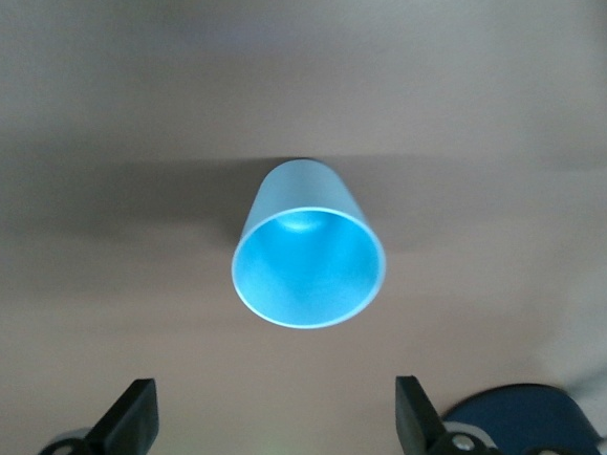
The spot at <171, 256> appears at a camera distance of 0.290 m.
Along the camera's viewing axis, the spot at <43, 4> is 0.204 m out.
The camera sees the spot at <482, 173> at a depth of 0.264 m.
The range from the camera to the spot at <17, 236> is 0.276 m.
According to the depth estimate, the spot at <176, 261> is 0.292 m from the camera.
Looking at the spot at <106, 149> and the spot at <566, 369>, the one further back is the spot at <566, 369>.
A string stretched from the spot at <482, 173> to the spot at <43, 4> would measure 0.265 m.
